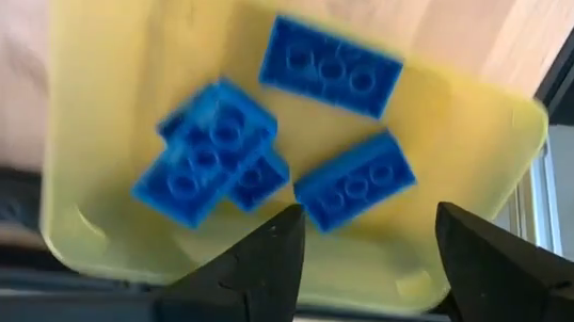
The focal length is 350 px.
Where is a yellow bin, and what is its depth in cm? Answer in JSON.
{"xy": [463, 124], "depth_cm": 22.6}
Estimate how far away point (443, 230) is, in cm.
9.7
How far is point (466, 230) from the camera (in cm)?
8.3
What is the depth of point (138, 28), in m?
0.161
